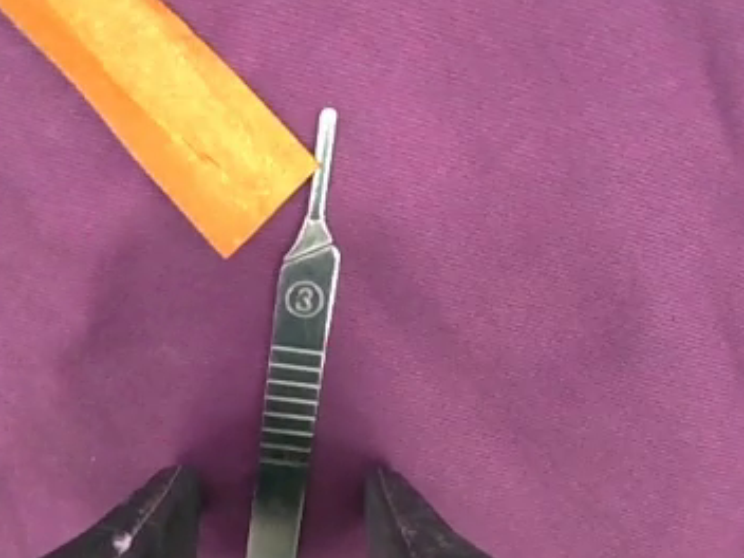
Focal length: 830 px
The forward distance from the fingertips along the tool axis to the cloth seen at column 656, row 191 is 0.023 m.
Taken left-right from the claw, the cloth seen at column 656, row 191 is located 0.059 m to the right.
